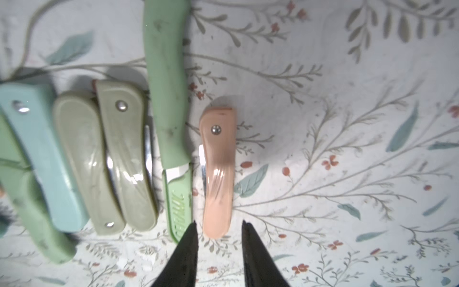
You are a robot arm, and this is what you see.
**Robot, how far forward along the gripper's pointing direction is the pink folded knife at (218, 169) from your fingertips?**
0.021 meters

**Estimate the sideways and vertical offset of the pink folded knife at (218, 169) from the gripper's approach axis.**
left by 0.004 meters; up by 0.028 meters

